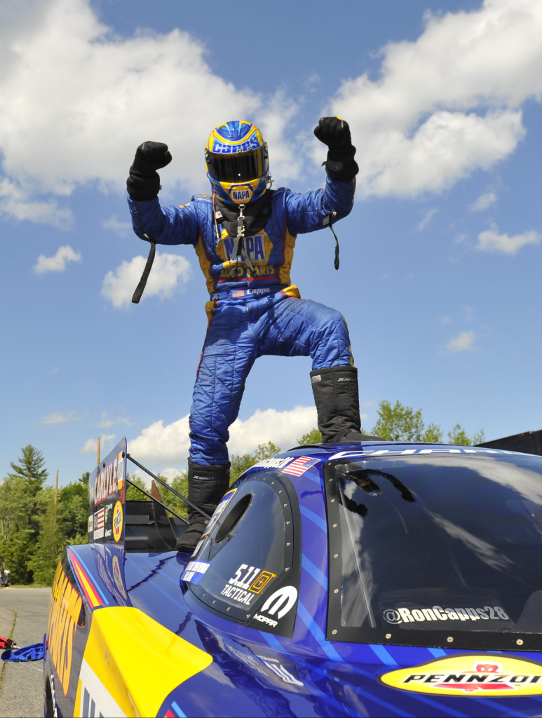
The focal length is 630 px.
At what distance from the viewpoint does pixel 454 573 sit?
1406 millimetres

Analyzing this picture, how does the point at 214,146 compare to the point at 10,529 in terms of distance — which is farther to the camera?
the point at 10,529

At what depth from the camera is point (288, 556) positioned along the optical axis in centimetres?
147

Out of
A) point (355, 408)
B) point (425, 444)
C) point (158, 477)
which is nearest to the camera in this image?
point (425, 444)

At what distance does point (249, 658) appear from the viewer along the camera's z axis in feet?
3.98

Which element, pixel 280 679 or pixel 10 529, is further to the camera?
pixel 10 529

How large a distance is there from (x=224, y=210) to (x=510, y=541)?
282cm

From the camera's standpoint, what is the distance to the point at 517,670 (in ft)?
3.57

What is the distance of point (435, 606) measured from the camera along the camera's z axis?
52.2 inches

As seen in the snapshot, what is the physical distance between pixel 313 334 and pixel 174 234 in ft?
3.78

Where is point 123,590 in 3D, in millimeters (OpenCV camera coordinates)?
(-445, 695, 1900)

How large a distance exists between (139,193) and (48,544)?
5560 centimetres

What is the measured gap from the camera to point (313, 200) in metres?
3.76

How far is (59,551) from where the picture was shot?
2162 inches

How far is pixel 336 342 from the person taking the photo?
3.39 meters

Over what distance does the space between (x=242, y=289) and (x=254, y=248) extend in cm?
26

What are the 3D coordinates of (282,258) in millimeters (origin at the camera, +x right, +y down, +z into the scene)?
(73, -619, 3887)

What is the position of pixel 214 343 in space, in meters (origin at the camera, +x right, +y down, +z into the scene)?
(-0.34, -0.10, 3.81)

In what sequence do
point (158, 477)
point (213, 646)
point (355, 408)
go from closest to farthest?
1. point (213, 646)
2. point (355, 408)
3. point (158, 477)

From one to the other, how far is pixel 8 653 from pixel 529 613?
3.09m

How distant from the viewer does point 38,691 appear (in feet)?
12.3

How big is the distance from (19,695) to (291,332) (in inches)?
102

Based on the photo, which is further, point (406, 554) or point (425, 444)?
point (425, 444)
